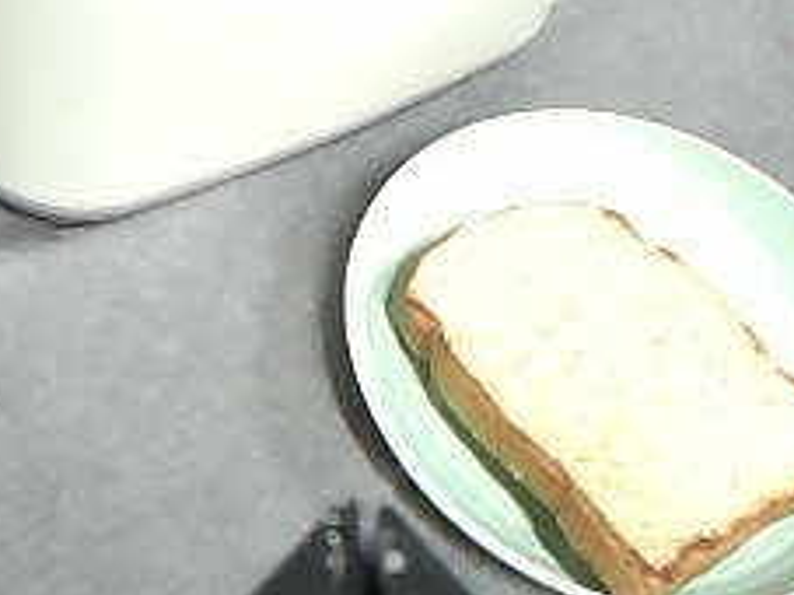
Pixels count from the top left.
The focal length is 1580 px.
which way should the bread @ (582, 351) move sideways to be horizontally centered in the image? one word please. left
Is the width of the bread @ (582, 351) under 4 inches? nope
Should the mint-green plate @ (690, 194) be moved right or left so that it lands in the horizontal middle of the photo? left
